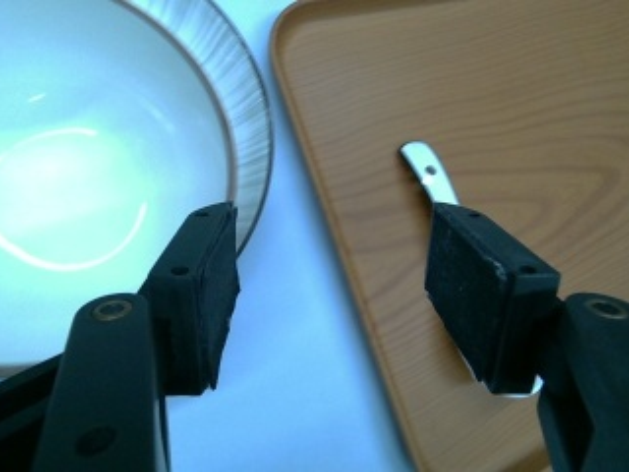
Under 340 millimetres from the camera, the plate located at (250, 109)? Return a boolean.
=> true
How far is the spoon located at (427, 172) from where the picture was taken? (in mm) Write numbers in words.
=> two hundred twenty-six millimetres
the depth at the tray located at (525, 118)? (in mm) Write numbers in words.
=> two hundred fifty-seven millimetres
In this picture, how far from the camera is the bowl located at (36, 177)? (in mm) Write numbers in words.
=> one hundred seventy-six millimetres
